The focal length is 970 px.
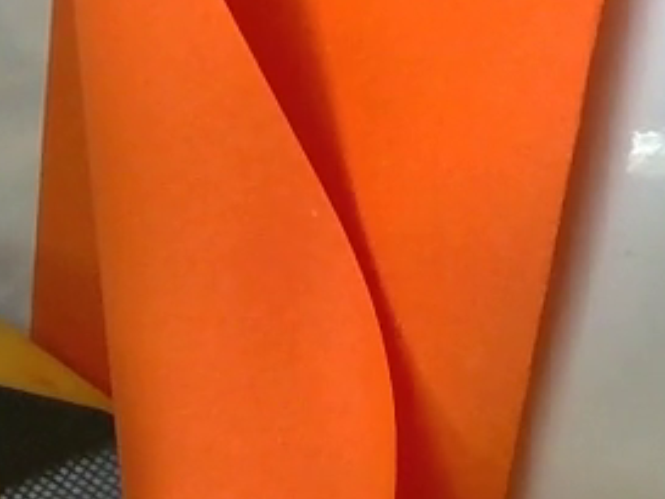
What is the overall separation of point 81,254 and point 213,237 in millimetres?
46

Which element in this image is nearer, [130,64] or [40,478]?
[130,64]

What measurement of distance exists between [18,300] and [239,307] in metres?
0.070

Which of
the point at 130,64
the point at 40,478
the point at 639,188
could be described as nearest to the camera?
the point at 639,188

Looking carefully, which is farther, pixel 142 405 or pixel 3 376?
pixel 3 376

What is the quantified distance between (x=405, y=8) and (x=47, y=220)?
78mm

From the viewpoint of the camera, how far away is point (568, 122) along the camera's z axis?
0.080 metres

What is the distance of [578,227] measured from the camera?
8.2cm

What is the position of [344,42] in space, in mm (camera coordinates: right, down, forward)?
(1, -20, 96)

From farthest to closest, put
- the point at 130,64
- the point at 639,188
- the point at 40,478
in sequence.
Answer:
the point at 40,478
the point at 130,64
the point at 639,188

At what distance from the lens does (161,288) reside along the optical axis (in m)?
0.107

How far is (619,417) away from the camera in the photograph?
0.081m

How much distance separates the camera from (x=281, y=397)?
101mm

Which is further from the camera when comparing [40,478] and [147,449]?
[40,478]

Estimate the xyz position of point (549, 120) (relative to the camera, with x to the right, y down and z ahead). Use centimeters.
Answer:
(1.8, -1.1, 8.1)

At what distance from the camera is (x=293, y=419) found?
100 mm

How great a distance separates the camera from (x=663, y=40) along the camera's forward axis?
0.075m

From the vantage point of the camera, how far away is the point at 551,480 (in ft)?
0.283

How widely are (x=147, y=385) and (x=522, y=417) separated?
4.5 centimetres

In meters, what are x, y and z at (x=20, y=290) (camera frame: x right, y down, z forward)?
(-0.050, 0.007, 0.157)

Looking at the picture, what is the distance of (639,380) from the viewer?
7.9 centimetres

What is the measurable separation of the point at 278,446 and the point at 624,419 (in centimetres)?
3.8

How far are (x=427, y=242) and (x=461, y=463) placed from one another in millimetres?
22
